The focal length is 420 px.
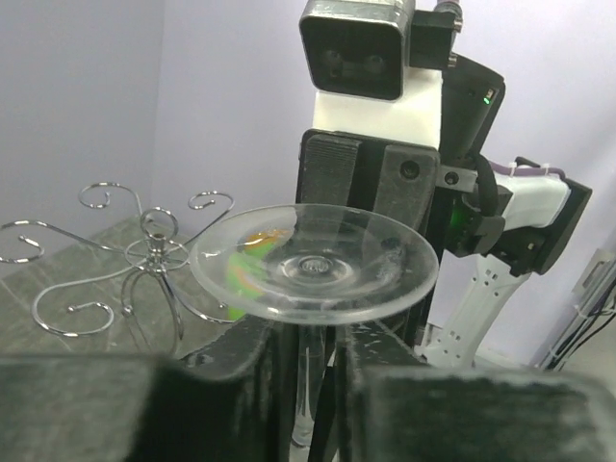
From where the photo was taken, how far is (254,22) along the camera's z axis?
0.823 m

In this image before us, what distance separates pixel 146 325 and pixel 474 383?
0.786 meters

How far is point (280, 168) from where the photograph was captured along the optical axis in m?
0.921

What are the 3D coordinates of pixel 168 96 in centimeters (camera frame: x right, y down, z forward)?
(-30.8, -29.9, 94.8)

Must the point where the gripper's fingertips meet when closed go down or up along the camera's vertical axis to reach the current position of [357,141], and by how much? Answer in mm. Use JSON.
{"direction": "up", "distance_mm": 56}

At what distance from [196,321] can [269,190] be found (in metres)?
0.331

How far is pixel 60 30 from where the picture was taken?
68.4 cm

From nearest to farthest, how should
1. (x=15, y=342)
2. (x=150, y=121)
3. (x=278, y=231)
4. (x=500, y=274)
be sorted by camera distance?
(x=278, y=231) → (x=500, y=274) → (x=15, y=342) → (x=150, y=121)

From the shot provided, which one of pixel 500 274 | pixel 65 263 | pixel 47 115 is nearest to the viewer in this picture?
pixel 500 274

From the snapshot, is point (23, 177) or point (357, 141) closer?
point (357, 141)

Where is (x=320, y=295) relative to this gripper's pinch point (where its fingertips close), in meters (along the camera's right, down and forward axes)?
(-0.001, -0.003, -0.052)

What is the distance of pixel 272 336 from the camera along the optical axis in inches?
3.55

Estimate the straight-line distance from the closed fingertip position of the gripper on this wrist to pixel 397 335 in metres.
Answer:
0.062

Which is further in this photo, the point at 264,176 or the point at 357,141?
the point at 264,176

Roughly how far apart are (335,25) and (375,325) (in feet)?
0.385

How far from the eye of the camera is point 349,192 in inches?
6.87

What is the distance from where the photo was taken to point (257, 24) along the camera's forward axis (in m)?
0.822

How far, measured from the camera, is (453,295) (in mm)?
890

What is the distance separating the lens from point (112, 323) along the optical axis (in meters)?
0.730

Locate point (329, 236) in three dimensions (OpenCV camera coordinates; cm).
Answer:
(0.7, 0.2, 13.0)

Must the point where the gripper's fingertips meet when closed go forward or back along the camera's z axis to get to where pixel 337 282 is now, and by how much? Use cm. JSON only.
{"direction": "back", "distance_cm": 4.4}

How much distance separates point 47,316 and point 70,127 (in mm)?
333

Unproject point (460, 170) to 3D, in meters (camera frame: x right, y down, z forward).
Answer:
(0.068, -0.027, 0.180)

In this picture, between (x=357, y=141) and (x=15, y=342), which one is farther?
(x=15, y=342)

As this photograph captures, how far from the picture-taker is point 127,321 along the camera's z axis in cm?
74.1

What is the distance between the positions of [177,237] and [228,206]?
0.484ft

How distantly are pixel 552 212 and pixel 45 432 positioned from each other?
0.504 meters
